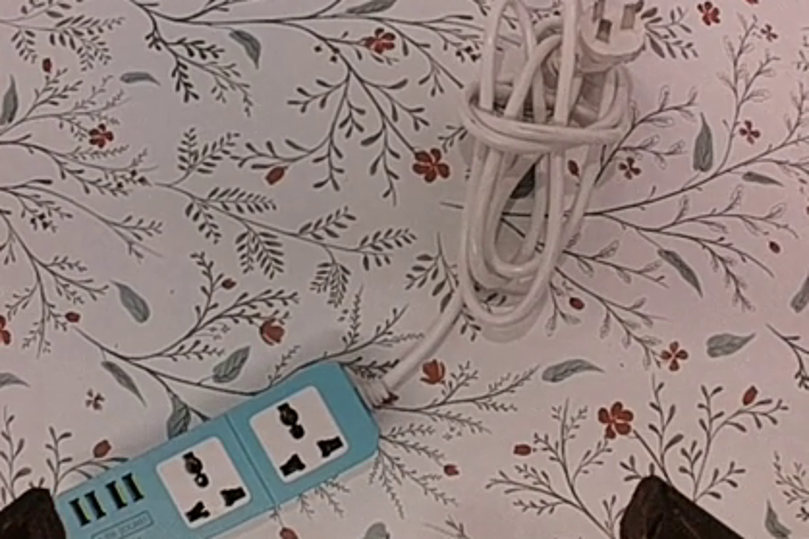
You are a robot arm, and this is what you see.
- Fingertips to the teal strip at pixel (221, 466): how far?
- About 20.0 cm from the teal strip at pixel (221, 466).
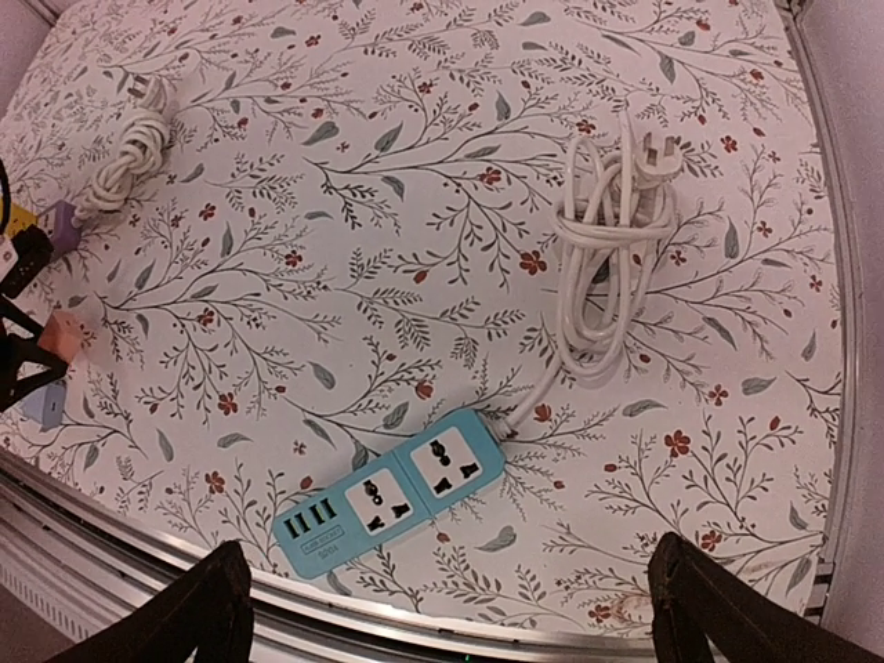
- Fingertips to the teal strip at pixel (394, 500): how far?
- About 19.3 cm from the teal strip at pixel (394, 500).
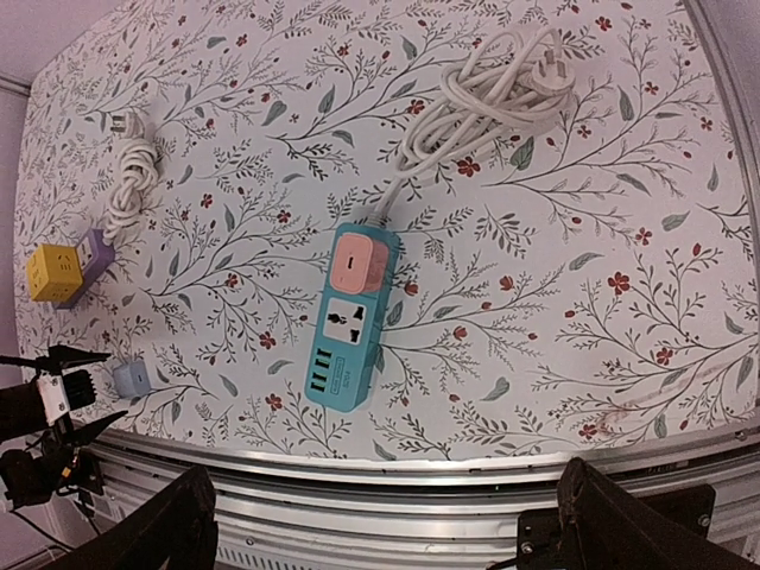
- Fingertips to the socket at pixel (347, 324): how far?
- About 24.2 cm from the socket at pixel (347, 324).
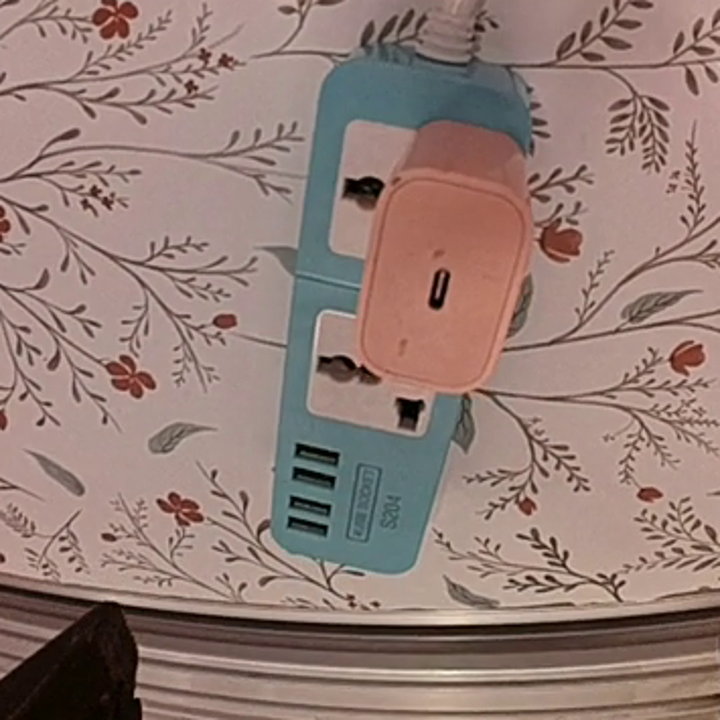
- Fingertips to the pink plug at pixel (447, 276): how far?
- About 6.2 cm from the pink plug at pixel (447, 276).
